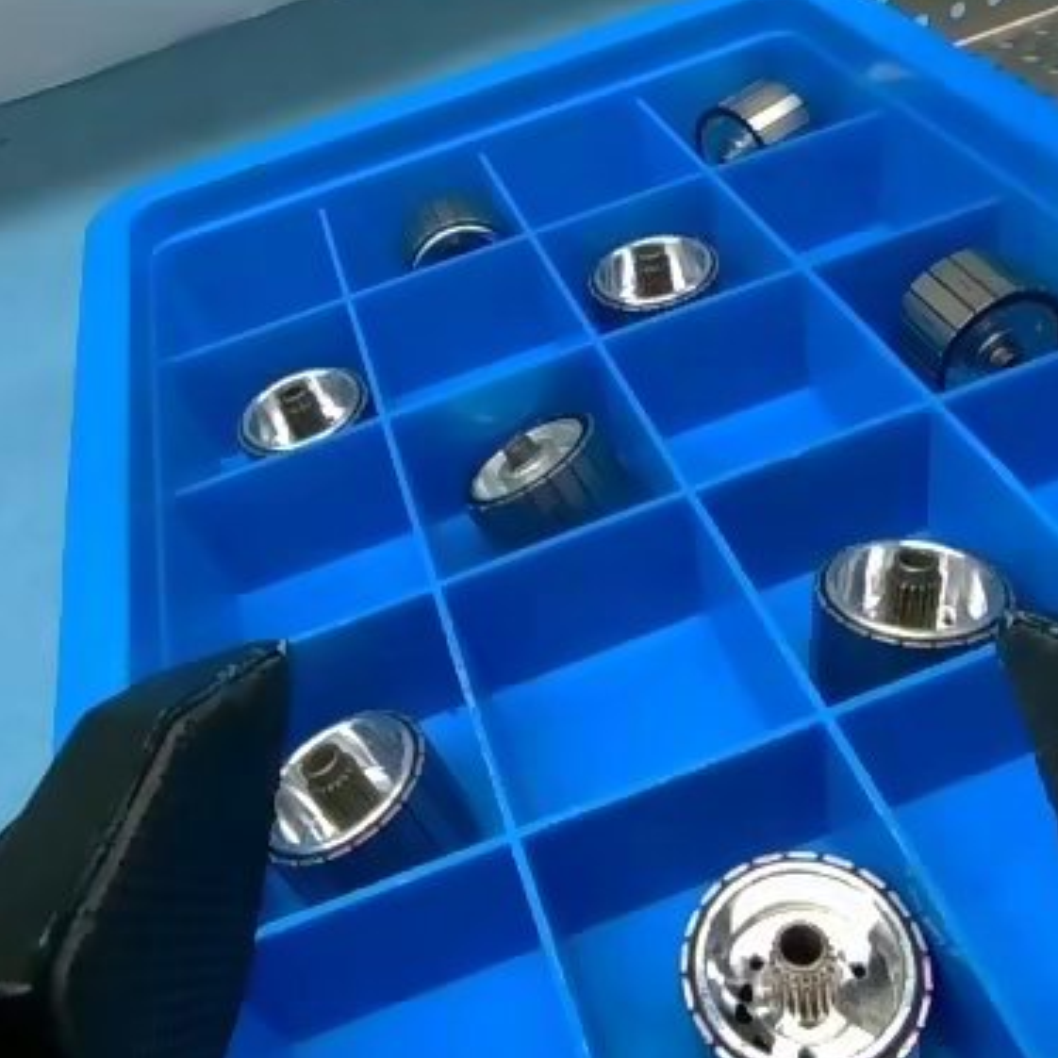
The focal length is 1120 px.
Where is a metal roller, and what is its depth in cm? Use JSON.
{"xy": [804, 954], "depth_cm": 16.2}
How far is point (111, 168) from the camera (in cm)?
51.4
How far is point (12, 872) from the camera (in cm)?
6.6
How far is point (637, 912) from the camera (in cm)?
19.4
